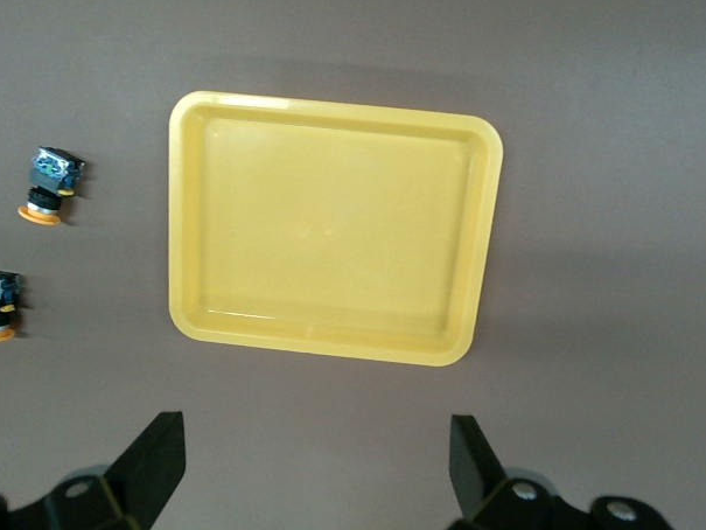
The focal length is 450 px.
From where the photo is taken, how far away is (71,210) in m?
0.506

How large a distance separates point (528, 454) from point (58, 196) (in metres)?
0.618

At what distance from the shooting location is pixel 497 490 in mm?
108

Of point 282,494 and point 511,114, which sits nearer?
point 511,114

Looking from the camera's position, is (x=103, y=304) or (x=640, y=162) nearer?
(x=640, y=162)

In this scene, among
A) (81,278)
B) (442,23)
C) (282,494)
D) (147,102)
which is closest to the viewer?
(442,23)

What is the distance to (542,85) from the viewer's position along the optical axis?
1.482 ft

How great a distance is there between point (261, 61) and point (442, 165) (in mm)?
216

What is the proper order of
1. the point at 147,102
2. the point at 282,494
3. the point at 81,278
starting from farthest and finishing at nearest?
1. the point at 282,494
2. the point at 81,278
3. the point at 147,102

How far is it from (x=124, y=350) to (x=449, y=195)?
0.423m

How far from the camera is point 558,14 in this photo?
436mm

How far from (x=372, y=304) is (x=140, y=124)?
0.319 m

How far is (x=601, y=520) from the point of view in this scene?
95 mm

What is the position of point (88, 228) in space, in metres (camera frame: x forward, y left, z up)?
(0.510, 0.301, 0.042)

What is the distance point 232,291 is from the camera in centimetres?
51.7

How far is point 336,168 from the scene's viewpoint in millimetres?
481

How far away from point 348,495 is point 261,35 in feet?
1.792

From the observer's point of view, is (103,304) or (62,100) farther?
(103,304)

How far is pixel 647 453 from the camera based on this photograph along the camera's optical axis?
539 millimetres

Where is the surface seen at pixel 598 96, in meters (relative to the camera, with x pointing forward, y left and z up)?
(0.451, -0.248, 0.171)

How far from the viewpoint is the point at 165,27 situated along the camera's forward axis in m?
0.457

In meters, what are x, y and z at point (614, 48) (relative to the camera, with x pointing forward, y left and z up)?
(0.440, -0.259, 0.214)

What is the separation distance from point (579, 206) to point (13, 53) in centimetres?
62.0
